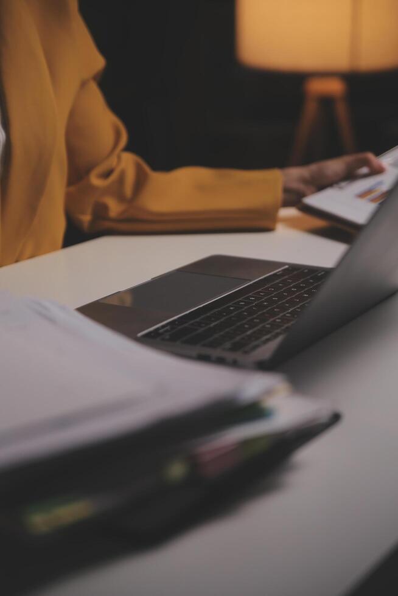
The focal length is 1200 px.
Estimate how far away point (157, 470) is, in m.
0.885
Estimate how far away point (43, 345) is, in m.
0.969
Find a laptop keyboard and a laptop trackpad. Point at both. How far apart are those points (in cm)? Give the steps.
Laptop keyboard: at (244, 313), depth ≈ 115.1 cm
Laptop trackpad: at (174, 292), depth ≈ 124.7 cm
Difference in the image plane ≈ 7.3 cm
Depth difference = 124.7 − 115.1 = 9.6 cm
Total distance = √(difference in the image plane² + depth difference²) = √(7.3² + 9.6²) = 12.1 cm
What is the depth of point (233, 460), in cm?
91.5
